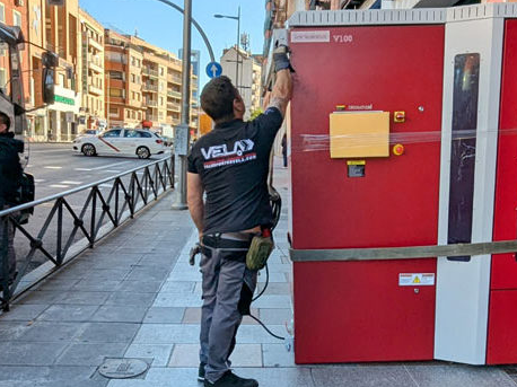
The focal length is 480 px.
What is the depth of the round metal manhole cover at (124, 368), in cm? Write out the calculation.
Edges: (98, 368), (149, 368)
Physical size: about 35.8 cm
Size in the image = 149 - 98 = 51 px
Distance from the camera = focal length * physical size / size in the image = 480 * 35.8 / 51 = 336.9 cm
